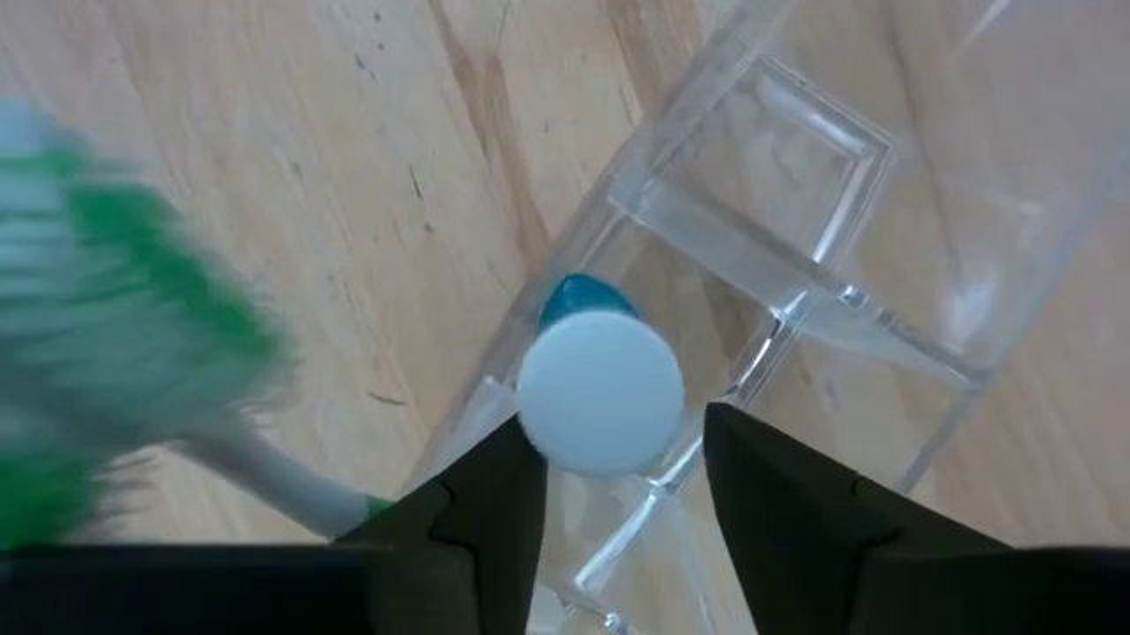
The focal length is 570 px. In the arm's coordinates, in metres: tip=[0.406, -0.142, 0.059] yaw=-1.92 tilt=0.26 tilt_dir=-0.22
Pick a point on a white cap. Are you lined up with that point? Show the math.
White cap: at (597, 378)
Spot straight below the gripper: (622, 422)
Gap right in the image ≈ -0.005 m
Gap up in the image ≈ 0.014 m
Image right, in the arm's axes = (cos(yaw), sin(yaw)) = (cos(-1.92), sin(-1.92)) = (-0.342, -0.940)
Image up, in the arm's axes = (-sin(yaw), cos(yaw)) = (0.940, -0.342)
Move = gap right * image right + gap up * image up = -0.005 * (-0.342, -0.940) + 0.014 * (0.940, -0.342) = (0.015, 0.000) m
Target = tip + move = (0.406, -0.142) + (0.015, 0.000) = (0.421, -0.142) m
Distance to move = sqrt(0.015^2 + 0.000^2) = 0.015 m
Lined up (within 0.02 m)? 0.015 < 0.02, so yes
